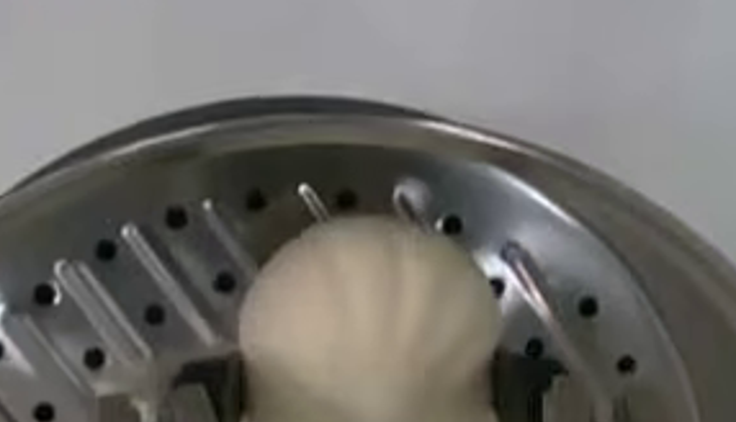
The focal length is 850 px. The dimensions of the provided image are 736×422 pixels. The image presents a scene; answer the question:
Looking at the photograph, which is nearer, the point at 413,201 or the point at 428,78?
the point at 413,201

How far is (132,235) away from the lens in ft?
0.83

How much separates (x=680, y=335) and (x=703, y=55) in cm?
21.3

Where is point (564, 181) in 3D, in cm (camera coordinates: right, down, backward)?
(4.7, -0.7, -20.3)

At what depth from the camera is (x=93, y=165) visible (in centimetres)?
18.0

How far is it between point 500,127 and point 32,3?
0.23 m

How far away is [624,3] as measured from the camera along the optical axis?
42.2cm

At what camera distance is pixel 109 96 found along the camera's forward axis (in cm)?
38.9

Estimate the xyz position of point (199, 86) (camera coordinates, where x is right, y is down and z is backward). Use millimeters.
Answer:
(-79, -59, -396)

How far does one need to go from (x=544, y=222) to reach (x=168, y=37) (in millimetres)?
208

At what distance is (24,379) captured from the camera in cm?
25.5

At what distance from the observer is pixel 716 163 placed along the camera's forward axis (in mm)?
443

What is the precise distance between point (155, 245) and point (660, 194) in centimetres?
28.5

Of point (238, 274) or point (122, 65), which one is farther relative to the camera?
point (122, 65)

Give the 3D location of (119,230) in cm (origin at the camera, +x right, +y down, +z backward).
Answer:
(-7.4, 0.6, -25.1)

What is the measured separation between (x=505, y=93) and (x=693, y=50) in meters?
0.10

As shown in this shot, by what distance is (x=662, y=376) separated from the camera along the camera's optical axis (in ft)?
0.93

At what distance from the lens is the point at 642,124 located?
43.4 centimetres

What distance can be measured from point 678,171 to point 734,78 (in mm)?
55

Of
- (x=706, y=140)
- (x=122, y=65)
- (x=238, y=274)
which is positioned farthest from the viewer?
(x=706, y=140)

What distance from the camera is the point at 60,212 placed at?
0.25 m

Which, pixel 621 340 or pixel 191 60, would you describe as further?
pixel 191 60

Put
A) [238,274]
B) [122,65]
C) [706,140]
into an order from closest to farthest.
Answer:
1. [238,274]
2. [122,65]
3. [706,140]
